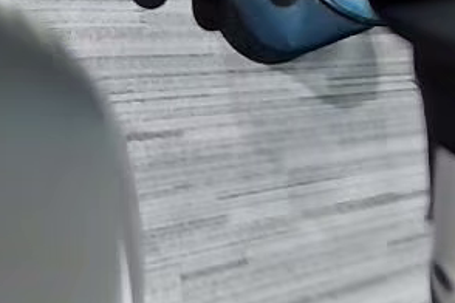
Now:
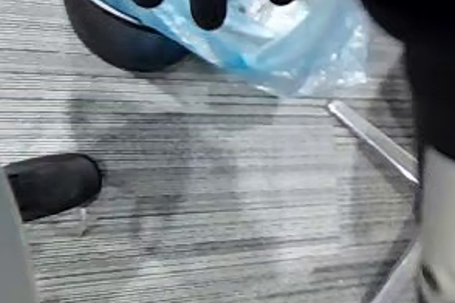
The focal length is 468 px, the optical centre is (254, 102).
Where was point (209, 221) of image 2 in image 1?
[343, 184]
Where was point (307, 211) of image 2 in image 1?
[412, 168]
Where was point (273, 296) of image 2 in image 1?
[397, 240]
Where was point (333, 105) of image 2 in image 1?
hidden
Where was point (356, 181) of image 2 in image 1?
hidden
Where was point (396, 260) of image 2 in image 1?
out of view
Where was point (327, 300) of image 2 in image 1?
hidden
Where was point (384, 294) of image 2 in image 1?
out of view
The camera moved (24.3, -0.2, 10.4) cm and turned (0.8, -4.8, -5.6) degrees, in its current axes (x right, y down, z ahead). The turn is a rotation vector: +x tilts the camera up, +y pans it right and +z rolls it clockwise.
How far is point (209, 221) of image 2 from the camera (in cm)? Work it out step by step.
Same point in image 1: (343, 184)
Lens distortion: small
Without the rotation = (343, 184) rotated by (-0.8, 4.8, 5.6) degrees = (376, 203)
Shift in x = 376 - 209 = 167 px
Pixels from centre = 376 - 254 = 122 px
Depth = (focal length × move right - pixels from centre × move ahead) / shift = (468 × 24.3 - 122 × 10.4) / 167 = (11372.4 - 1268.8) / 167 = 10103.6 / 167 = 60.5 cm
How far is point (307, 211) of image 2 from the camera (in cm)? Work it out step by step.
Same point in image 1: (412, 168)
Lens distortion: small
Without the rotation = (412, 168) rotated by (-0.8, 4.8, 5.6) degrees = (450, 195)
Shift in x = 450 - 307 = 143 px
Pixels from centre = 450 - 254 = 196 px
Depth = (focal length × move right - pixels from centre × move ahead) / shift = (468 × 24.3 - 196 × 10.4) / 143 = (11372.4 - 2038.4) / 143 = 9334 / 143 = 65.3 cm
